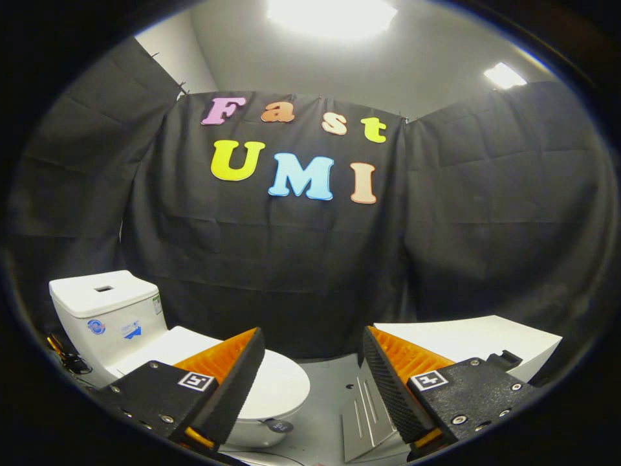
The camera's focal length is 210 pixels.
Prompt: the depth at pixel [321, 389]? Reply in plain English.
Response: It's 740 millimeters away.

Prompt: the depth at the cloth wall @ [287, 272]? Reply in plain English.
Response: It's 1099 millimeters away.

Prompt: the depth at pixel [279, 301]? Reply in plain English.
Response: It's 1071 millimeters away.

